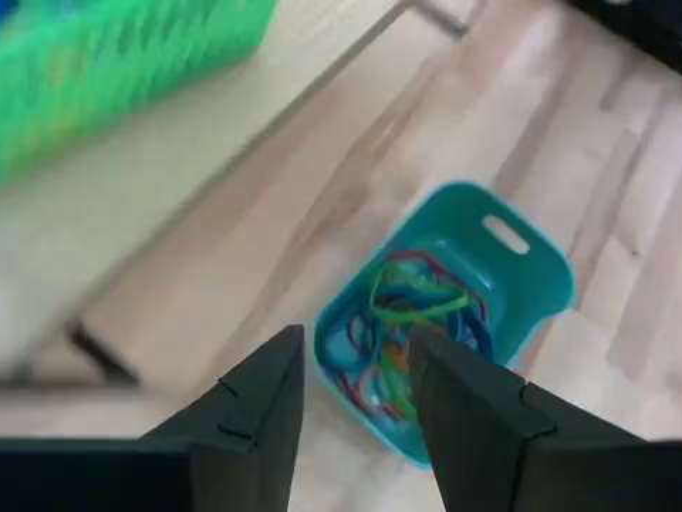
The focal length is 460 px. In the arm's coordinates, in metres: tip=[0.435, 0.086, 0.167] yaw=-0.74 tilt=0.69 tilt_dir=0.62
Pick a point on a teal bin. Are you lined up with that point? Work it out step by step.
Teal bin: pixel (520, 282)
Where the gripper would land if lowered straight down: (284, 387)
Error right in the picture ≈ 0.151 m
Error up in the picture ≈ 0.066 m
Picture right, in the arm's axes = (cos(yaw), sin(yaw)) = (cos(-0.74), sin(-0.74)) = (0.738, -0.674)
Picture up, in the arm's axes = (-sin(yaw), cos(yaw)) = (0.674, 0.738)
Move = error right · picture right + error up · picture up = 0.151 · (0.738, -0.674) + 0.066 · (0.674, 0.738) = (0.156, -0.053) m
Target = tip + move = (0.435, 0.086) + (0.156, -0.053) = (0.591, 0.033) m
Length of the move = √(0.156² + (-0.053)²) = 0.165 m
Lined up (within 0.02 m)? 0.165 ≥ 0.02, so no
